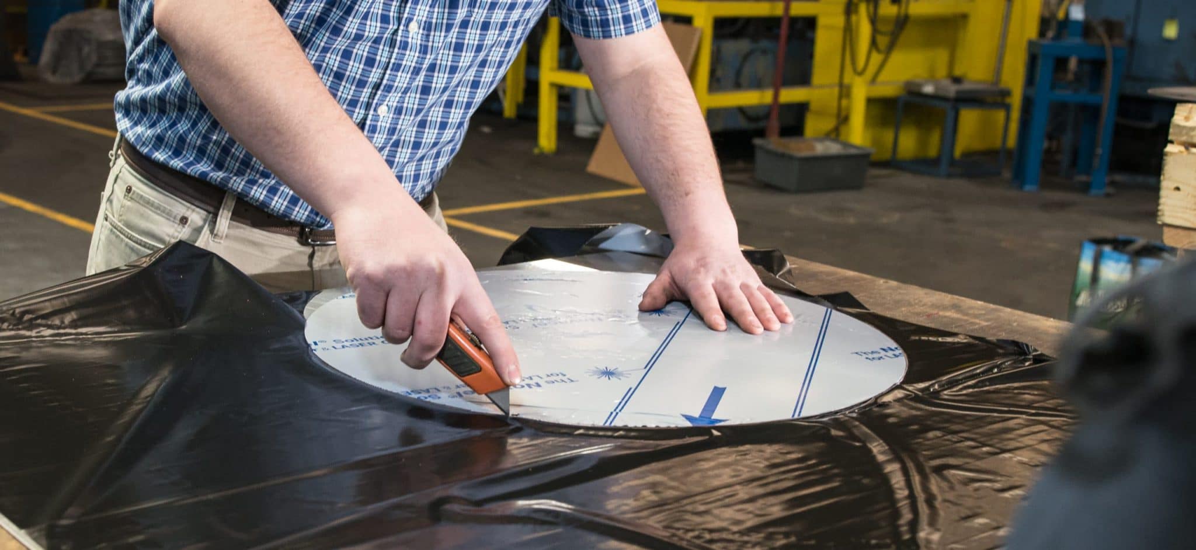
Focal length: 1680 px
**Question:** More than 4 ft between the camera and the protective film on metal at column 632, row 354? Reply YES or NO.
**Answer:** YES

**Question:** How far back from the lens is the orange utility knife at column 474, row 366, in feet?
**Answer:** ~5.0 ft

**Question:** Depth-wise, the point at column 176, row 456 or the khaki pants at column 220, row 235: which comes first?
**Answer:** the point at column 176, row 456

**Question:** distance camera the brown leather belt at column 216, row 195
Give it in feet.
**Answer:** ~6.2 ft

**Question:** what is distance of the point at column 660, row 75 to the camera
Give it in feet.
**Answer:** ~6.6 ft

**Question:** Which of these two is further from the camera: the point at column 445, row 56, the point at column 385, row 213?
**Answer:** the point at column 445, row 56

